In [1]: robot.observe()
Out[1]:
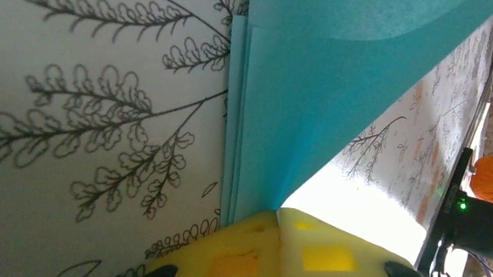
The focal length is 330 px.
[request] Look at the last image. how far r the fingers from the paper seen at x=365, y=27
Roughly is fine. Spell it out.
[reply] six centimetres
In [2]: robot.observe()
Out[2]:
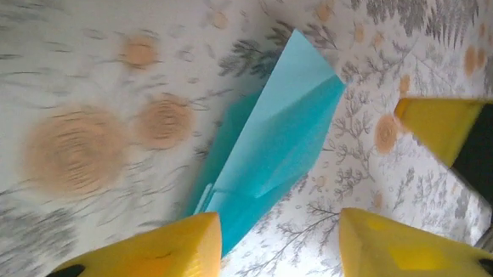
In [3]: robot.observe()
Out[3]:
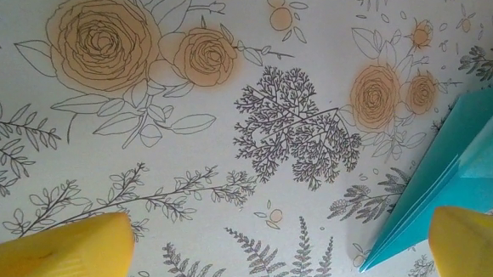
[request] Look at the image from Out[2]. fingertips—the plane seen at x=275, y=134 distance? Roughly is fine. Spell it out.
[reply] eleven centimetres
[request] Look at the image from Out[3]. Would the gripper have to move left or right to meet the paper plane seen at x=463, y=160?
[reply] right
